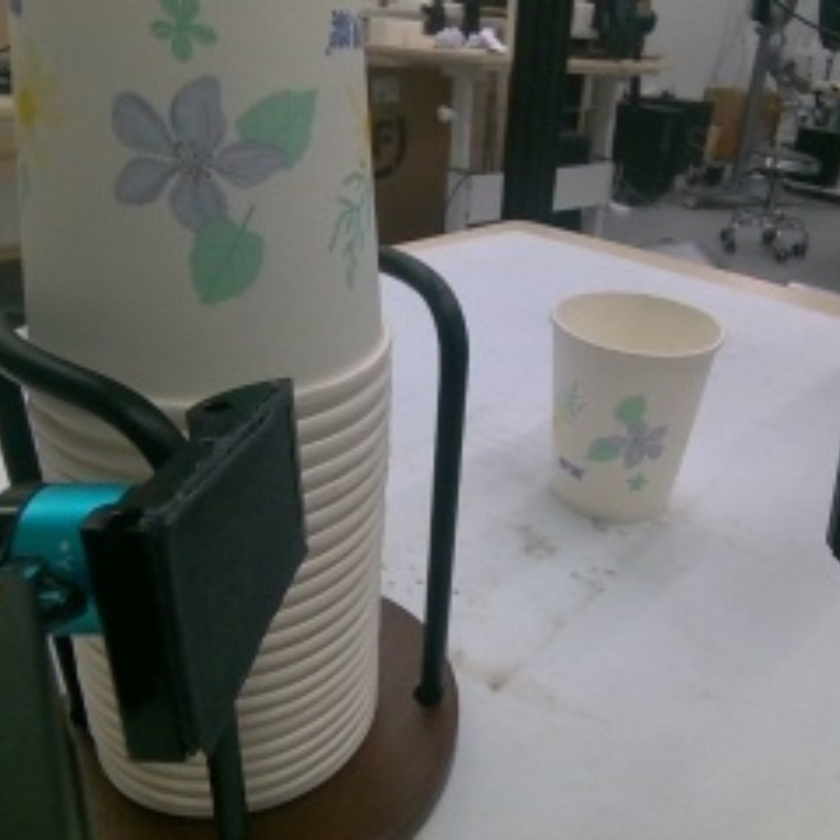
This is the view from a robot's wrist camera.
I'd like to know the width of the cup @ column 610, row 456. Approximately 5.5 cm
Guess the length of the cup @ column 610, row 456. Approximately 10.0 cm
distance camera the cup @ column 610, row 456 Approximately 30.2 cm
